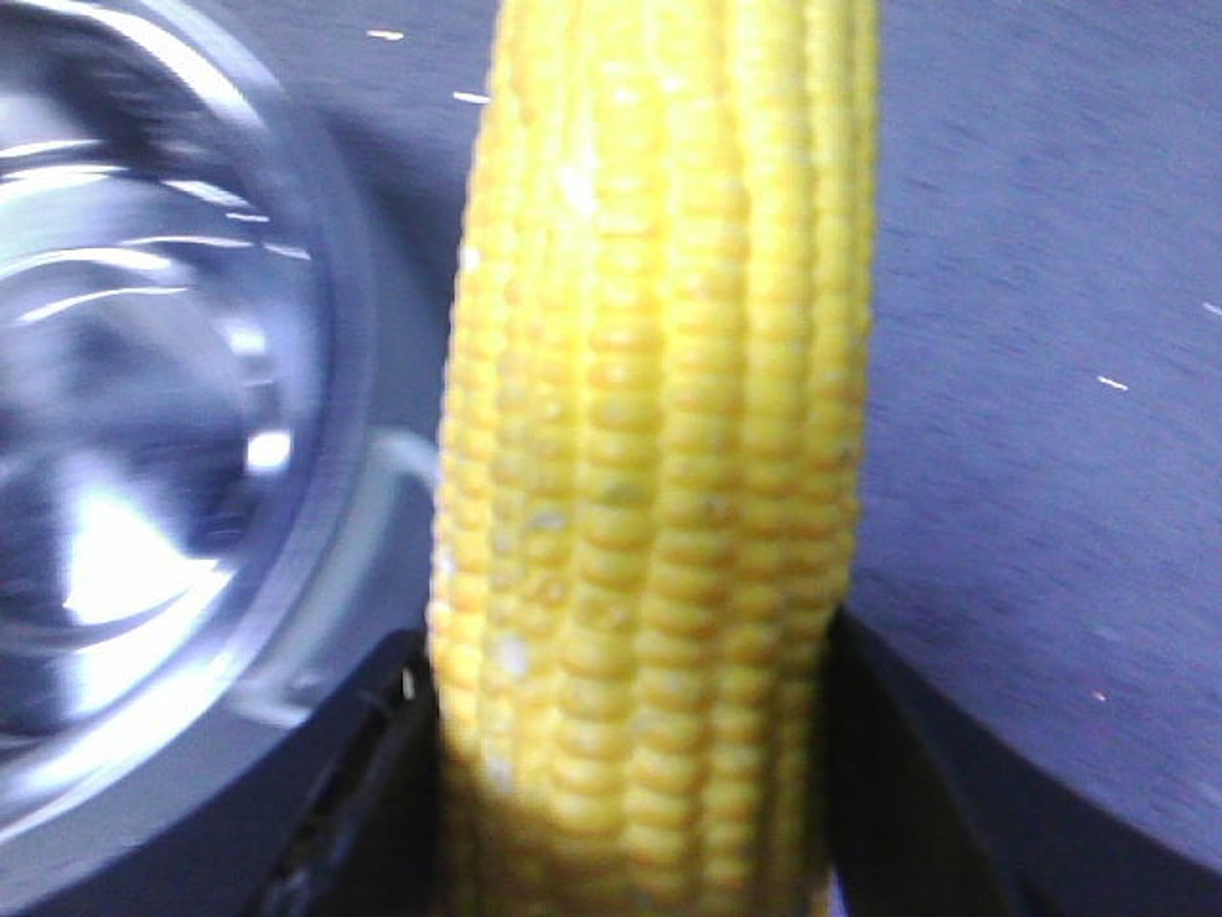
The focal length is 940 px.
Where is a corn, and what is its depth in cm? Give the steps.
Pixel: (655, 377)
Endpoints: (444, 444), (853, 470)
Apparent size = √((853 - 444)² + (470 - 444)²) = 410 px
Physical size ≈ 4.3 cm
Depth = focal length × physical size / apparent size = 940 × 4.3 / 410 = 9.9 cm
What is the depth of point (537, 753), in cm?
9.0
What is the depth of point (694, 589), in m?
0.091
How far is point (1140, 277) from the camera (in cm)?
36.1
